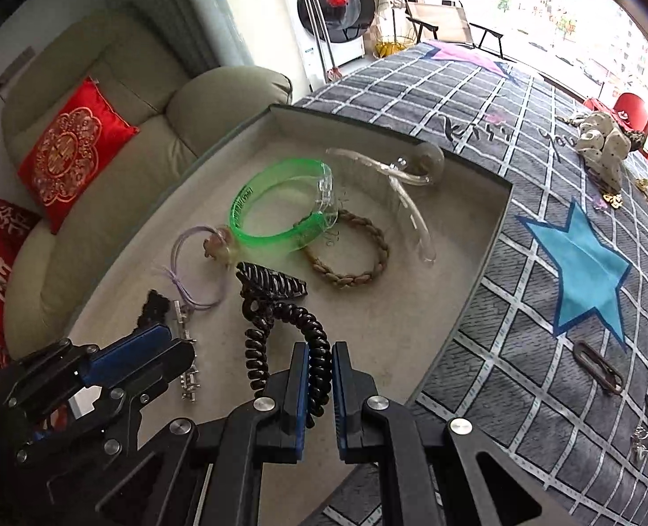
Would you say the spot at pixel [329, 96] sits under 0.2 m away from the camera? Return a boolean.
false

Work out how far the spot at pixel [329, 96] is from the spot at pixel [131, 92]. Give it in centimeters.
81.6 cm

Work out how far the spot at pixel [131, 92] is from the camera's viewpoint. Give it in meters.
0.602 m

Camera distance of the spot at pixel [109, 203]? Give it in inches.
16.7 in

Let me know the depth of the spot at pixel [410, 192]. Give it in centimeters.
17.5 cm

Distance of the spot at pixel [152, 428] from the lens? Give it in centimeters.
12.6 cm

